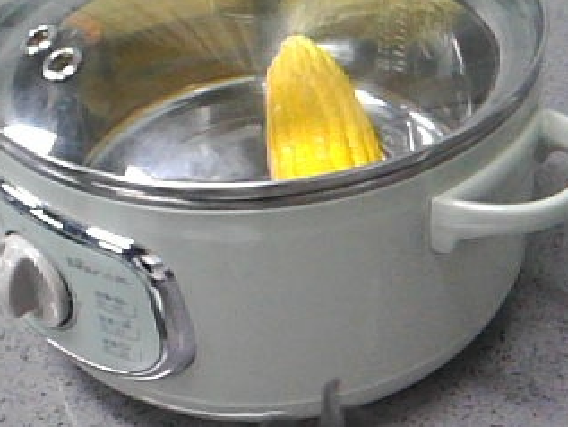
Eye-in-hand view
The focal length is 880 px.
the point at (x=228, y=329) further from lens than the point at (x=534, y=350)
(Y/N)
N.
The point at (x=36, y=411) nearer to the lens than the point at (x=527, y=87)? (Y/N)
N.
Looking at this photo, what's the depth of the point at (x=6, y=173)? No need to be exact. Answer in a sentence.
The depth is 0.33 metres.
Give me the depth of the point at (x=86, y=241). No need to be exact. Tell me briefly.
0.31 metres or so.
